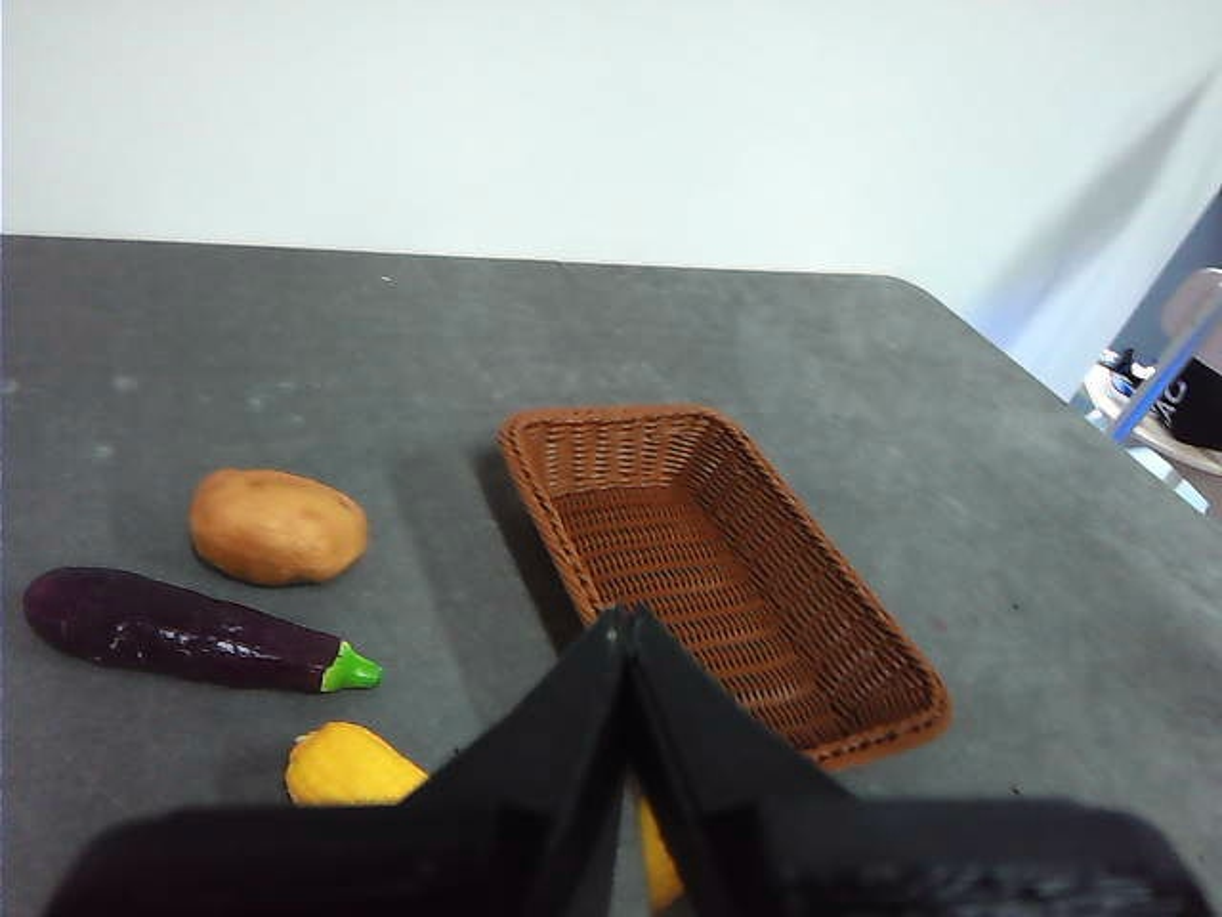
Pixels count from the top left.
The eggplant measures 0.039 m across.
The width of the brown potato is 0.061 m.
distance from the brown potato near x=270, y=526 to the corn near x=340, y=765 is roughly 0.142 m
